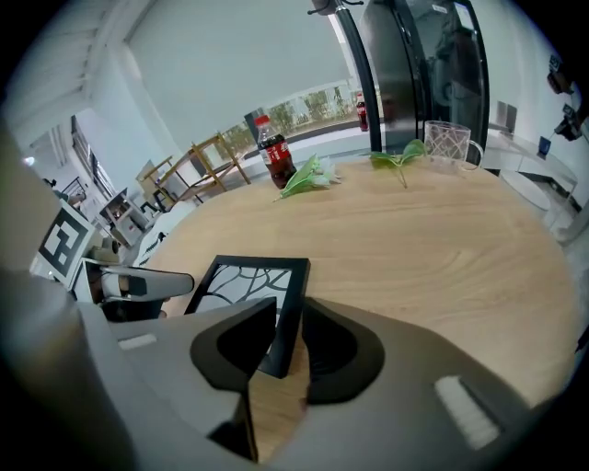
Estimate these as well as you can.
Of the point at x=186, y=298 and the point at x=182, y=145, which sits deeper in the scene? point at x=182, y=145
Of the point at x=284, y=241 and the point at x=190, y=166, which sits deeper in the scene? point at x=190, y=166
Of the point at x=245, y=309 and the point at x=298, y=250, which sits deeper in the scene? point at x=298, y=250
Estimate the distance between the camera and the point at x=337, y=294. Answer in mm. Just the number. 117
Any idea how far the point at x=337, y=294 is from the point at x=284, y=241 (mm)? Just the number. 98
